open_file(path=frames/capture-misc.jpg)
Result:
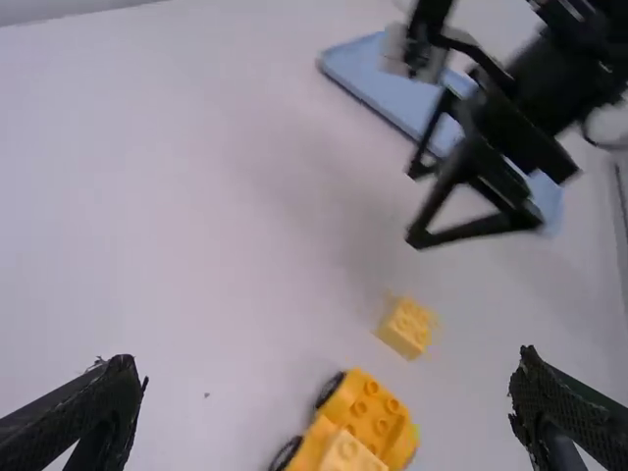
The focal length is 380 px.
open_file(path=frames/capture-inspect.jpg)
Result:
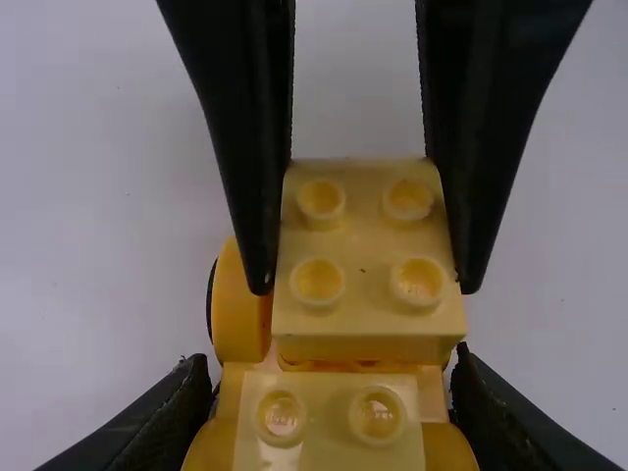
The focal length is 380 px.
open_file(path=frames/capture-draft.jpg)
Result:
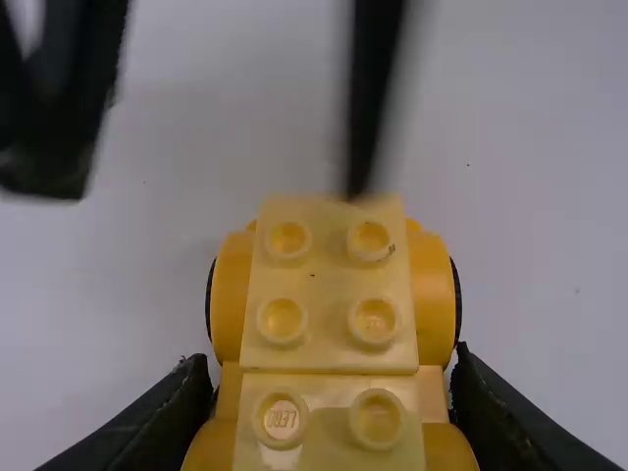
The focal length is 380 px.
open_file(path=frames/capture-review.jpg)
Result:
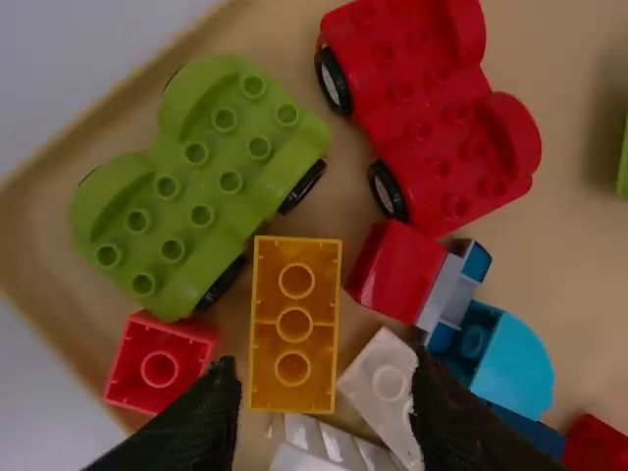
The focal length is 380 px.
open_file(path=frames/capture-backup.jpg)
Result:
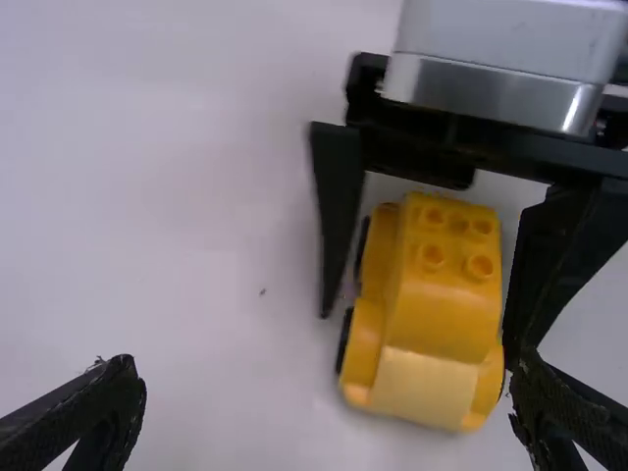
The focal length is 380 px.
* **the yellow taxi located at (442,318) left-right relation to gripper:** right
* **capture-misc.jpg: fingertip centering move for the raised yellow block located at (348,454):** 1 inch right; 4 inches down
